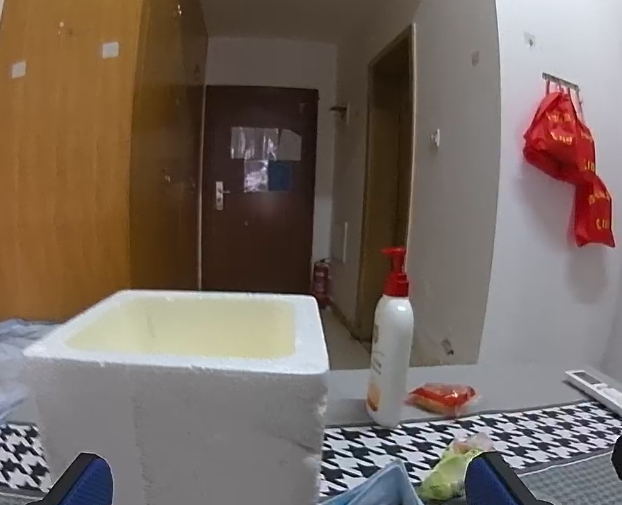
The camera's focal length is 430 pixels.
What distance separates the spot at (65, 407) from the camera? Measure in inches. Its depth is about 8.0 inches.
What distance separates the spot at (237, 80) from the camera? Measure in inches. Its depth is about 147.2 inches.
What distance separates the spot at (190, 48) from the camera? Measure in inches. Its depth is about 99.2 inches.
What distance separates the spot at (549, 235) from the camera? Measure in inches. Its depth is about 58.3 inches.
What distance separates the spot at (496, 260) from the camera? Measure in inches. Its depth is about 57.4 inches.
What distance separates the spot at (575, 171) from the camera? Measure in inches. Its depth is about 53.7 inches.
